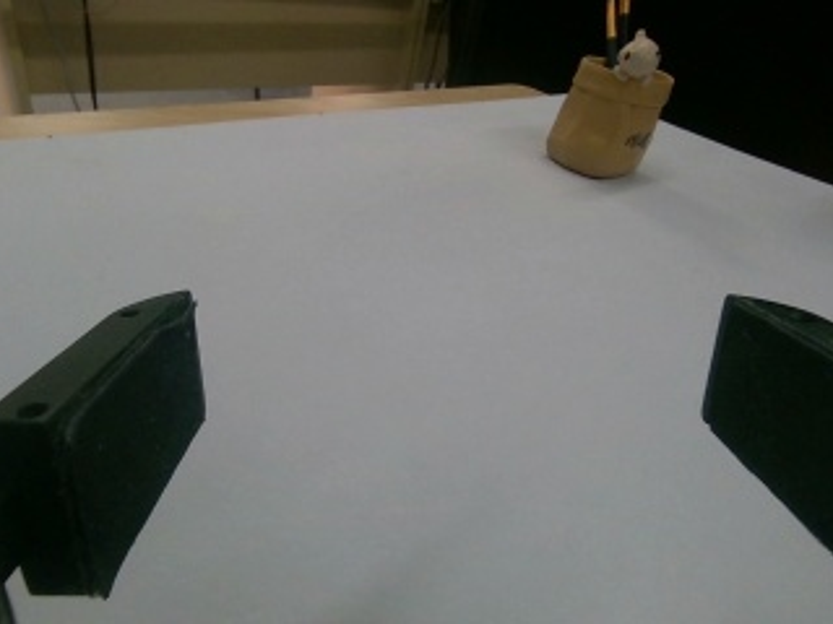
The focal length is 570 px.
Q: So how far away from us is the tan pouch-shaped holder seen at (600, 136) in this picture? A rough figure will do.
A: ~429 millimeters
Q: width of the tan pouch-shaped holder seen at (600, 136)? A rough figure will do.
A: ~75 millimeters
